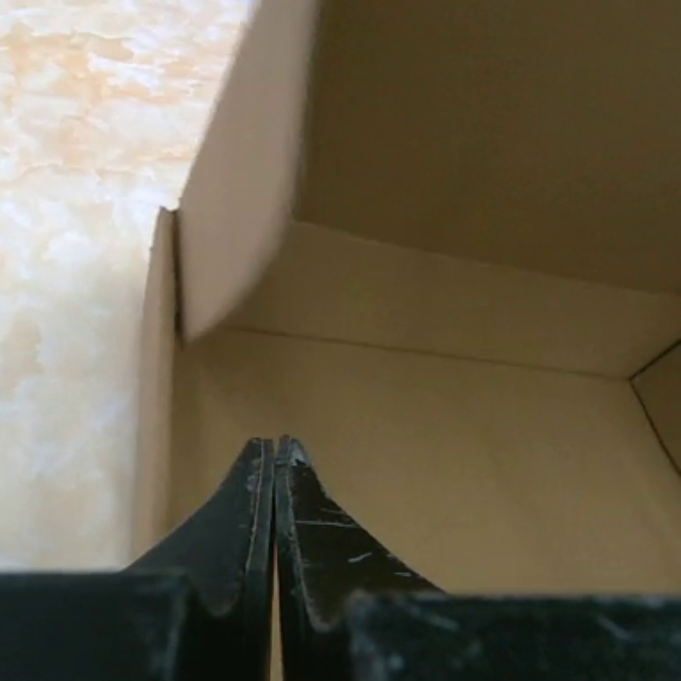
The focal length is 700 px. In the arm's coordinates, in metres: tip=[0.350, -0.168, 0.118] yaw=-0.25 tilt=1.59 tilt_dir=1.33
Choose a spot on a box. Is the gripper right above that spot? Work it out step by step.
Box: pixel (493, 228)
Spot straight below the gripper: (187, 630)
Offset right in the image ≈ 0.073 m
Offset up in the image ≈ 0.102 m
Image right, in the arm's axes = (cos(yaw), sin(yaw)) = (cos(-0.25), sin(-0.25)) = (0.969, -0.247)
Image up, in the arm's axes = (-sin(yaw), cos(yaw)) = (0.247, 0.969)
Move = offset right * image right + offset up * image up = 0.073 * (0.969, -0.247) + 0.102 * (0.247, 0.969) = (0.096, 0.081) m
Goal = tip + move = (0.350, -0.168) + (0.096, 0.081) = (0.446, -0.087) m
Length of the move = sqrt(0.096^2 + 0.081^2) = 0.126 m
Lined up (within 0.02 m)? 0.126 >= 0.02, so no
